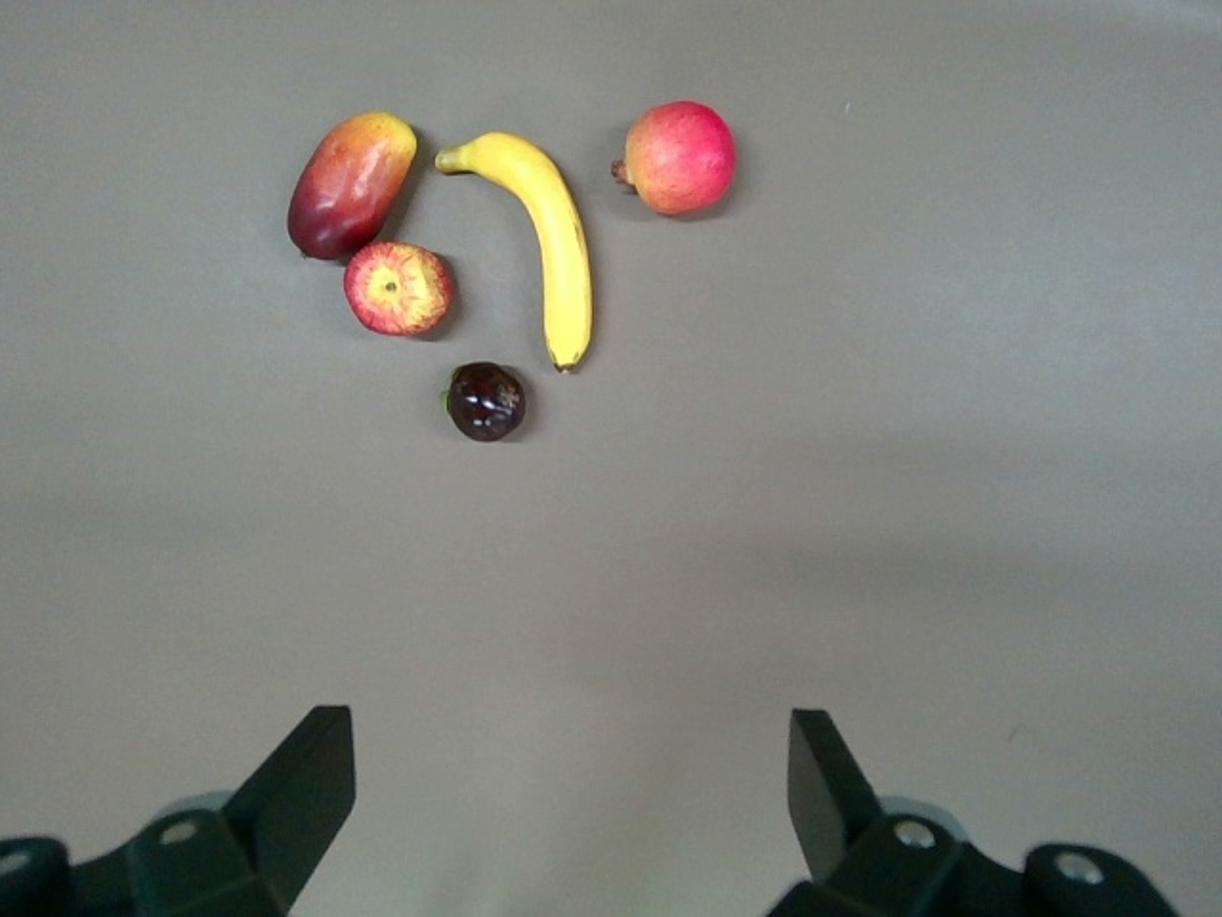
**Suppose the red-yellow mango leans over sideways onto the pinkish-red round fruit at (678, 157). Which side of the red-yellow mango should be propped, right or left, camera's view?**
right

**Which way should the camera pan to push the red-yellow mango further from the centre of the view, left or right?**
right

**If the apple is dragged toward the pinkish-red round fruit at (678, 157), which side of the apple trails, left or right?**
left

